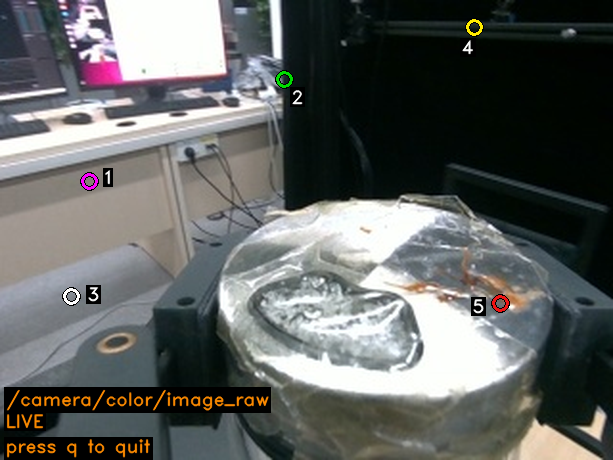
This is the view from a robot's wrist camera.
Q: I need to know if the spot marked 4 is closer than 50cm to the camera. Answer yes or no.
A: no
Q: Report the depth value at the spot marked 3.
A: 182.6cm
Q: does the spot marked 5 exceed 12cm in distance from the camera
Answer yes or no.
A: no
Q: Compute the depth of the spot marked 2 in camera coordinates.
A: 126.4cm
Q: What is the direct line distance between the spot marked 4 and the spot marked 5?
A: 117.5cm
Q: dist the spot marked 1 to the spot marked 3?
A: 69.6cm
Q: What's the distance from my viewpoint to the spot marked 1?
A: 137.8cm
